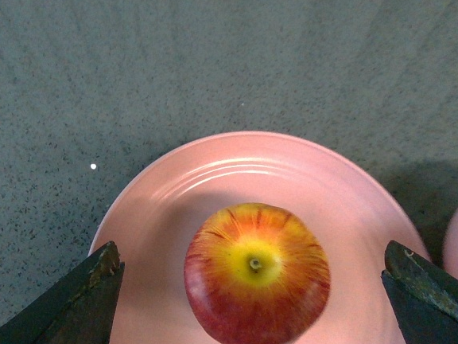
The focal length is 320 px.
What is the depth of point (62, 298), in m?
0.073
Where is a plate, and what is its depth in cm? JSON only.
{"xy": [220, 170], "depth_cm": 22.8}
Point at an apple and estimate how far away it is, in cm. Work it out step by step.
Position in the image: (258, 279)
Edge pixels: (186, 293), (326, 258)
Size in the image = √((326 − 186)² + (293 − 258)²) = 144 px
Real size ≈ 6.5 cm
Distance from the camera = focal length × real size / size in the image = 320 × 6.5 / 144 = 14.4 cm
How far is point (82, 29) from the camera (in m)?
0.342
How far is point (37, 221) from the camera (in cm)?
22.3
